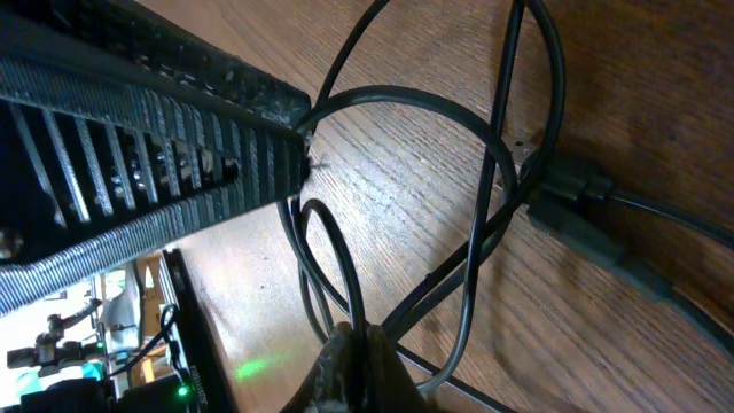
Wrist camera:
Question: From the camera's point of view, is pixel (649, 271) or pixel (194, 319) farther away? Use a full sentence.
Answer: Depth comparison of pixel (194, 319) and pixel (649, 271): the farther is pixel (194, 319).

Question: Taking pixel (626, 61) as the closer one, how much farther is pixel (147, 348) in mm? Use a full sentence.
Answer: The depth of pixel (147, 348) minus the depth of pixel (626, 61) comes out to 331 millimeters.

Question: Distance of pixel (320, 113) from the lens in mm? Use a full sentence.
Answer: Seen from the camera, pixel (320, 113) lies at a depth of 118 millimeters.

